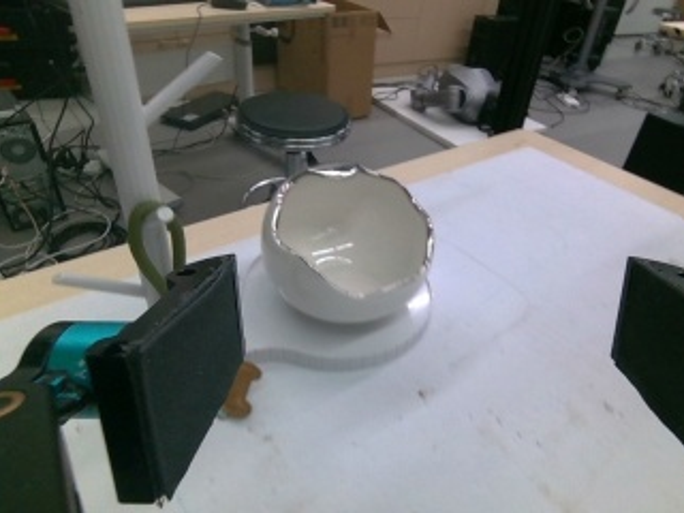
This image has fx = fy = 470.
Is the gap between the camera and point (99, 180) smaller than 260 centimeters? Answer: yes
depth of the white branch stand
[cm]
It may not be in the frame, in which case answer can't see it. Answer: 23.1 centimeters
Could you estimate how far point (306, 422) is from the camera (cm)? Answer: 32.4 centimeters
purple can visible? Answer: no
Where in the image do you see a white egg-shaped bowl, and how far from the camera (in cm)? It may not be in the frame, in which case answer can't see it. Answer: (347, 251), 40.8 centimeters
